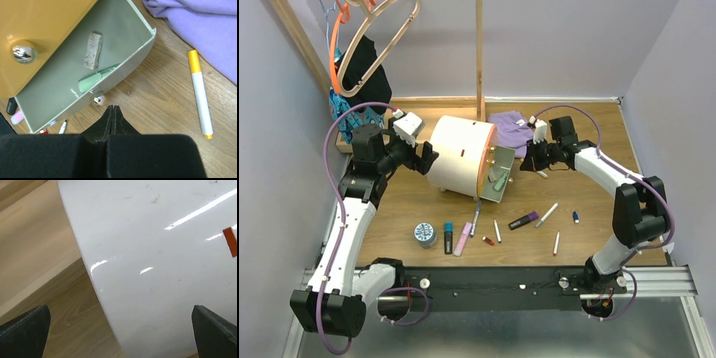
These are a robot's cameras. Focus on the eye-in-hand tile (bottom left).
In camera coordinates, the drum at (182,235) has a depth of 196 mm.
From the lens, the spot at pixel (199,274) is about 194 mm away.
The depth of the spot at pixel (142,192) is 209 mm.
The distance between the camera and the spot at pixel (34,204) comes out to 539 mm.
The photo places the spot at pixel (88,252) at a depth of 198 mm.
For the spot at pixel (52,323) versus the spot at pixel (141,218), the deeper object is the spot at pixel (52,323).
